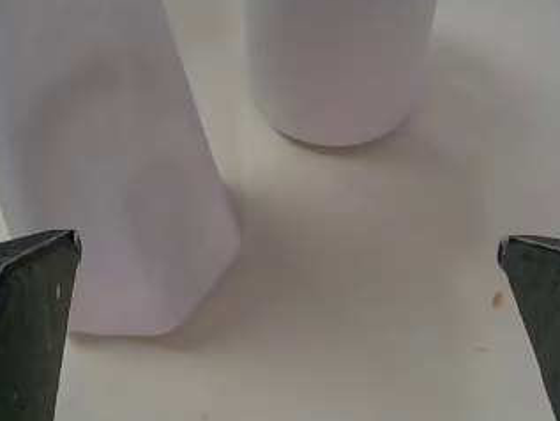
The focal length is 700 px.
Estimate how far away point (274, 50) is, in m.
0.256
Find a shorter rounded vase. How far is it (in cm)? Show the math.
Position in the image: (341, 7)
Edges: (246, 9), (433, 9)
Size in pixels = 433 - 246 = 187 px
True size ≈ 6.7 cm
Distance from the camera = focal length · true size / size in pixels = 700 · 6.7 / 187 = 25.1 cm
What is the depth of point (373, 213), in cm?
26.5
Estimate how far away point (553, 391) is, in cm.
8.8
